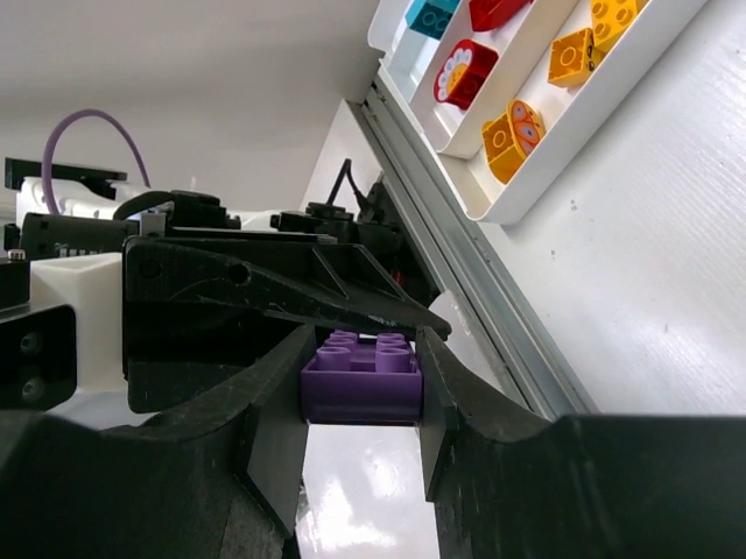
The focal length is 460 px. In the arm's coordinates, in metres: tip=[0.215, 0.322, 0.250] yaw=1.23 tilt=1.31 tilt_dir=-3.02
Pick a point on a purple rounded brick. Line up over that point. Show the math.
Purple rounded brick: at (392, 360)
Spot straight below the gripper: (365, 334)
Gap right in the picture ≈ 0.025 m
Gap up in the picture ≈ -0.007 m
Picture right, in the arm's axes = (cos(yaw), sin(yaw)) = (cos(1.23), sin(1.23)) = (0.334, 0.942)
Picture up, in the arm's axes = (-sin(yaw), cos(yaw)) = (-0.942, 0.334)
Move = gap right · picture right + gap up · picture up = 0.025 · (0.334, 0.942) + (-0.007) · (-0.942, 0.334) = (0.015, 0.021) m
New position = tip + move = (0.215, 0.322) + (0.015, 0.021) = (0.230, 0.343) m
Distance to move = √(0.015² + 0.021²) = 0.026 m
Lined up before moving (within 0.02 m)? 0.026 ≥ 0.02, so no
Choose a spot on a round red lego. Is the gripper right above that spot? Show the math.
Round red lego: at (470, 63)
Spot straight below the gripper: (365, 334)
Gap right in the picture ≈ -0.147 m (as if seen from straight overhead; perspective puts the point's pixel right of the landing spot)
Gap up in the picture ≈ 0.255 m
Picture right, in the arm's axes = (cos(yaw), sin(yaw)) = (cos(1.23), sin(1.23)) = (0.334, 0.942)
Picture up, in the arm's axes = (-sin(yaw), cos(yaw)) = (-0.942, 0.334)
Move = gap right · picture right + gap up · picture up = -0.147 · (0.334, 0.942) + 0.255 · (-0.942, 0.334) = (-0.289, -0.053) m
New position = tip + move = (0.215, 0.322) + (-0.289, -0.053) = (-0.074, 0.269) m
Distance to move = √((-0.289)² + (-0.053)²) = 0.294 m
Lined up (within 0.02 m)? 0.294 ≥ 0.02, so no
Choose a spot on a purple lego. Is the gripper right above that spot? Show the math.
Purple lego: at (358, 381)
Spot straight below the gripper: (365, 334)
Gap right in the picture ≈ 0.027 m
Gap up in the picture ≈ -0.013 m
Picture right, in the arm's axes = (cos(yaw), sin(yaw)) = (cos(1.23), sin(1.23)) = (0.334, 0.942)
Picture up, in the arm's axes = (-sin(yaw), cos(yaw)) = (-0.942, 0.334)
Move = gap right · picture right + gap up · picture up = 0.027 · (0.334, 0.942) + (-0.013) · (-0.942, 0.334) = (0.021, 0.021) m
New position = tip + move = (0.215, 0.322) + (0.021, 0.021) = (0.236, 0.343) m
Distance to move = √(0.021² + 0.021²) = 0.030 m
Lined up (within 0.02 m)? 0.030 ≥ 0.02, so no
